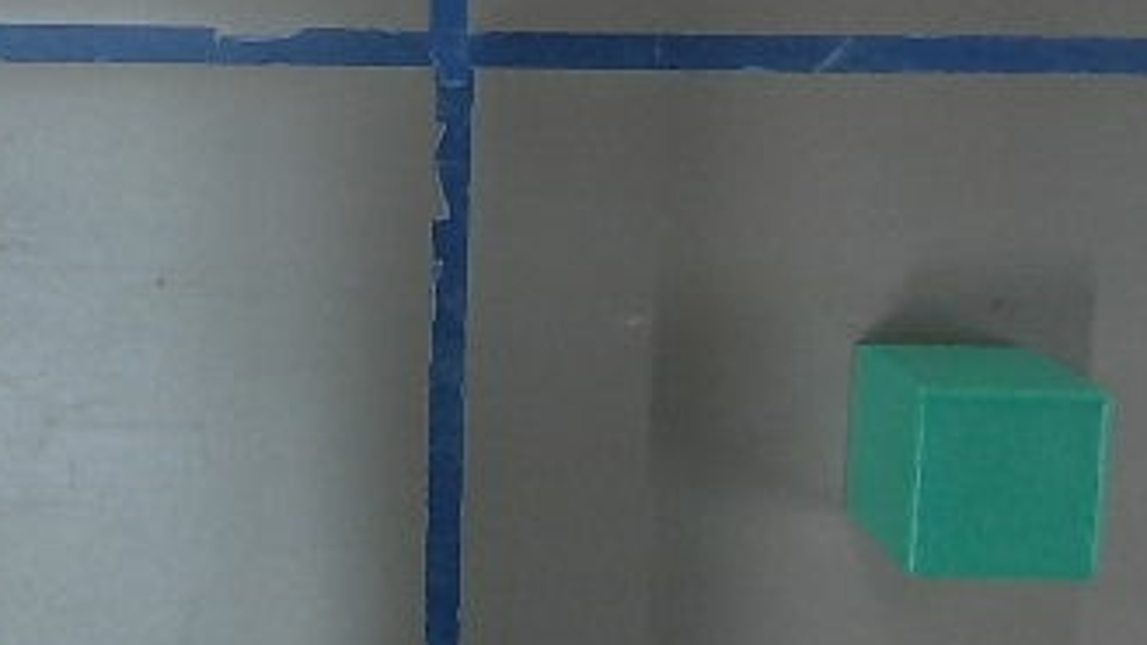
Is the green block at pixel (977, 444) more than 9.1 cm wide from edge to edge? Answer: no
Considering only horizontal position, should the green block at pixel (977, 444) be moved right or left to be centred in the frame? Answer: left
